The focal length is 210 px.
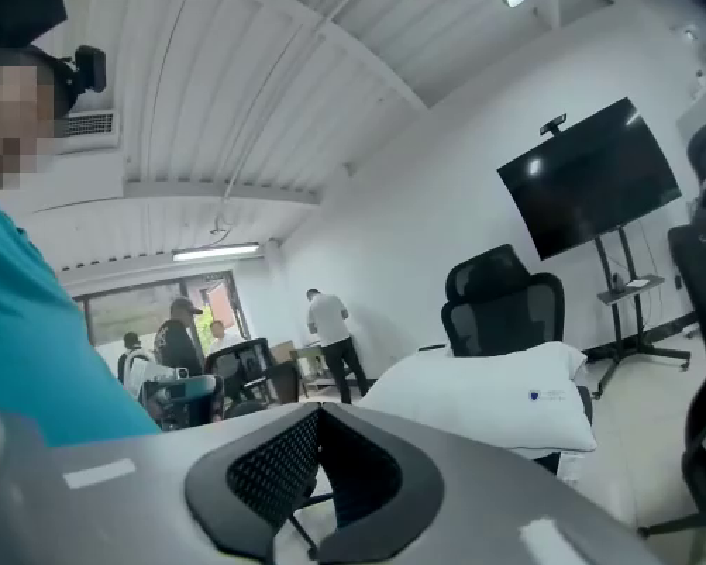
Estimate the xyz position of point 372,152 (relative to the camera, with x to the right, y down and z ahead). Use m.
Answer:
(0.260, -1.541, 2.375)

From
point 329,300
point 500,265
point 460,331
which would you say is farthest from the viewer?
point 329,300

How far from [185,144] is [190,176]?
0.419 m

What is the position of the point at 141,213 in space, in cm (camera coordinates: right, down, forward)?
(-230.2, -85.1, 166.4)

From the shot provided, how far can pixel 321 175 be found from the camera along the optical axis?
2660 millimetres

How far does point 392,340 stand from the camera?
2539 mm

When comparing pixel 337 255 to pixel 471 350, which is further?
pixel 337 255

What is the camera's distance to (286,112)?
1.571m

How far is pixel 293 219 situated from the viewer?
3.381 metres

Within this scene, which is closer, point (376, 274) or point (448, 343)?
point (448, 343)

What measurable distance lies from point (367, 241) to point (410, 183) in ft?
2.715

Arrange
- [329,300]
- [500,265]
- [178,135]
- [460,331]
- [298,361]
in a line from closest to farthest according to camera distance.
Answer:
1. [500,265]
2. [460,331]
3. [178,135]
4. [329,300]
5. [298,361]

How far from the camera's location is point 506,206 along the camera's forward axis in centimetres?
163.3

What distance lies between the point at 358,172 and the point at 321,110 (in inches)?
36.63

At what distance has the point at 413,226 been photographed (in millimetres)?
2217

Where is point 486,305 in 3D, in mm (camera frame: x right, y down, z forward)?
(544, 81, 802)

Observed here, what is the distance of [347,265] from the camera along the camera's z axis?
2.856 m

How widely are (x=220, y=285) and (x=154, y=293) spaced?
1151 mm

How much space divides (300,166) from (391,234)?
4.353 ft

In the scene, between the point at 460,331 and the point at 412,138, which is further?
the point at 412,138

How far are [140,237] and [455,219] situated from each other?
3671 mm

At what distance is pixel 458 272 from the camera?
885 mm

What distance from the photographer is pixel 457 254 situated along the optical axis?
1.974 meters
